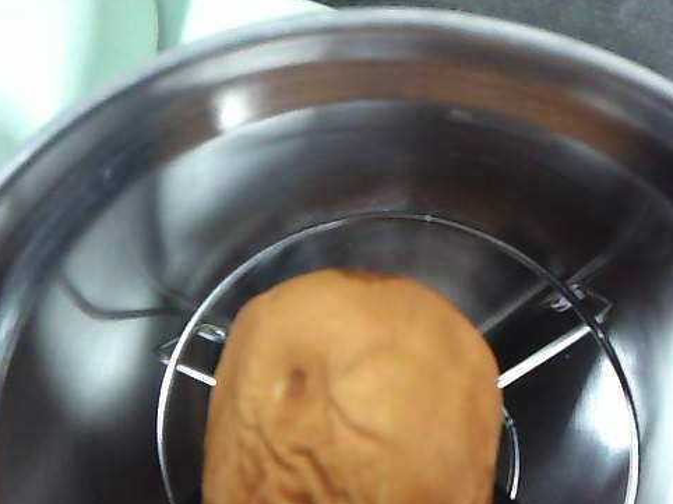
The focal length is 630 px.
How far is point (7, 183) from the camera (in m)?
0.098
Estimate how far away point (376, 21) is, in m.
0.111
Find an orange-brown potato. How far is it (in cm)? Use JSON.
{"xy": [352, 433], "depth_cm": 8.2}
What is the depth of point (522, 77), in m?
0.082
